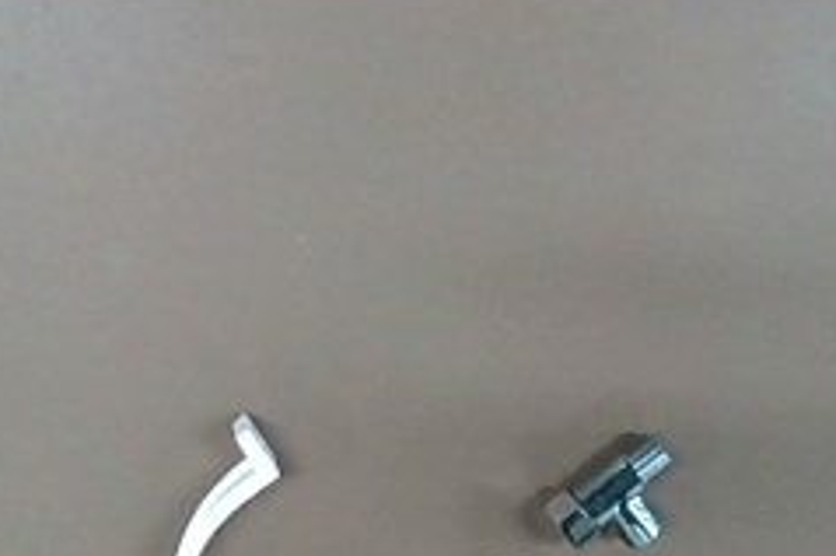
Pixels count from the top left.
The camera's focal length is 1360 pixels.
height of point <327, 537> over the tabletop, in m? 0.000
